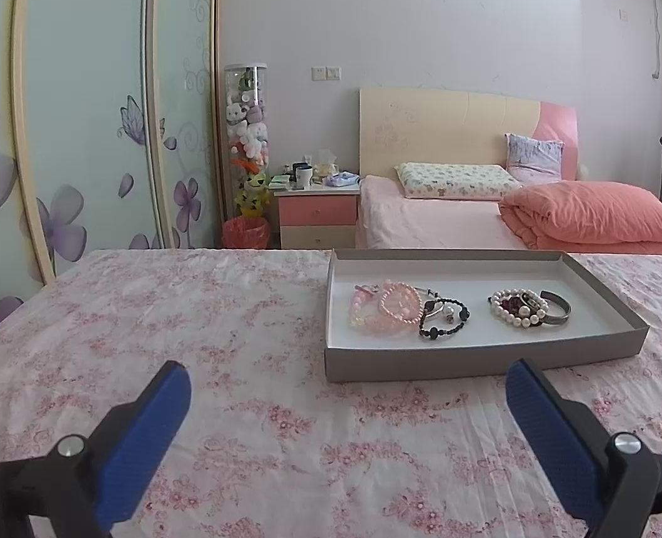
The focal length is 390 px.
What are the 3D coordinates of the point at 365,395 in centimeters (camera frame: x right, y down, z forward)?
(2.7, 9.9, 29.0)

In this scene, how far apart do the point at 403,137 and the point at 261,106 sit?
0.841m

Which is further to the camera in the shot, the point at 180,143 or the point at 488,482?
the point at 180,143

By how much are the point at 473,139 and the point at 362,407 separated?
221.3 cm

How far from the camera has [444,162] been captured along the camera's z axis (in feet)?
7.143

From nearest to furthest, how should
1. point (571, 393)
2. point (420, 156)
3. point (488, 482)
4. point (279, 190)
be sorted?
1. point (488, 482)
2. point (571, 393)
3. point (279, 190)
4. point (420, 156)

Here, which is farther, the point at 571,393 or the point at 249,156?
the point at 249,156

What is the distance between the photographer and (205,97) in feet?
6.413

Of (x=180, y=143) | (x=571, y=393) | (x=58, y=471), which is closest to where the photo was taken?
(x=58, y=471)

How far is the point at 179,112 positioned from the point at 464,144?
5.325 ft

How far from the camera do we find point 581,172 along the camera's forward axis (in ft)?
7.105

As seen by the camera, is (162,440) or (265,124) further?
(265,124)

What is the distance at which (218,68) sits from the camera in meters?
2.047

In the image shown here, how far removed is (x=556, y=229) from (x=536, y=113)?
1362 mm

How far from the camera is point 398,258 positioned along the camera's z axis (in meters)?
0.473

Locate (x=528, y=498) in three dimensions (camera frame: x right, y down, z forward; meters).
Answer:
(0.122, 0.146, 0.186)

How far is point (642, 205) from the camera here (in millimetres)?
1097

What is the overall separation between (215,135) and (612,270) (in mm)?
2191

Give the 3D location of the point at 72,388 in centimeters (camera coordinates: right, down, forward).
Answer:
(-23.3, 10.8, 27.6)

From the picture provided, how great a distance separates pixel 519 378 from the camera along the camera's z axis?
9.8 cm

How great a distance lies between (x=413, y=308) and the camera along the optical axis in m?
0.383

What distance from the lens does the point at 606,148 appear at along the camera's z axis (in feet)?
7.044

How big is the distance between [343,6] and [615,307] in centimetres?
223.5
